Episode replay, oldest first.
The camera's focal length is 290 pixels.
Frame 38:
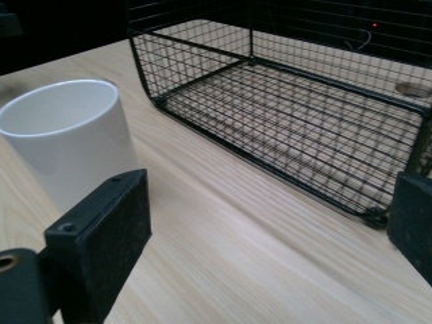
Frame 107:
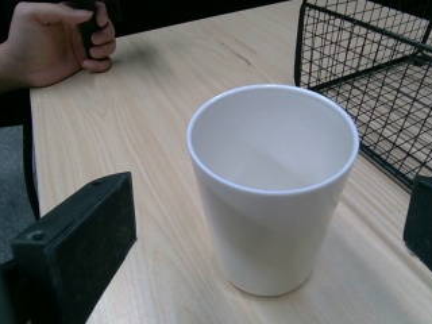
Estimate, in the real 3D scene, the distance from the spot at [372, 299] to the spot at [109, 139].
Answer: Straight line: 0.256 metres.
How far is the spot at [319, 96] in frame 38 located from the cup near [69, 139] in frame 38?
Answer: Approximately 0.322 metres.
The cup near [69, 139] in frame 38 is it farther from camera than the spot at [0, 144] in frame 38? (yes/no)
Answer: No
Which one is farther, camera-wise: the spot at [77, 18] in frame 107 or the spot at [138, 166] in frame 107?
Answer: The spot at [77, 18] in frame 107 sits farther back.
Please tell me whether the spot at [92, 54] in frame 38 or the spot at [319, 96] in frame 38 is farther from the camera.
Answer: Farther: the spot at [92, 54] in frame 38
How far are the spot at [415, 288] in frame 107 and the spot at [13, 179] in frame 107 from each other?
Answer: It comes to 1.403 metres.
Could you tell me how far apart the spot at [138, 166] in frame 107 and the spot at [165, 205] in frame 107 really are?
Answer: Just about 0.054 metres.
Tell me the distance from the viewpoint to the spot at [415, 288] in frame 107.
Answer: It's 0.169 metres away.
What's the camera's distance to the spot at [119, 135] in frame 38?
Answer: Close to 0.199 metres.
